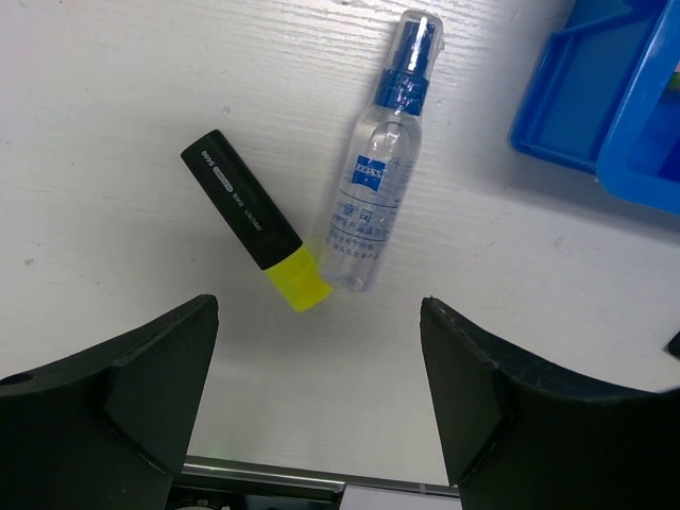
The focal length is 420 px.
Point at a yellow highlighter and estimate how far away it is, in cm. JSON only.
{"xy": [239, 197], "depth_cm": 21.1}
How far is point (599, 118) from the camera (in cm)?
15.3
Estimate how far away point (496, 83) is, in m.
0.206
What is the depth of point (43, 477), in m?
0.065
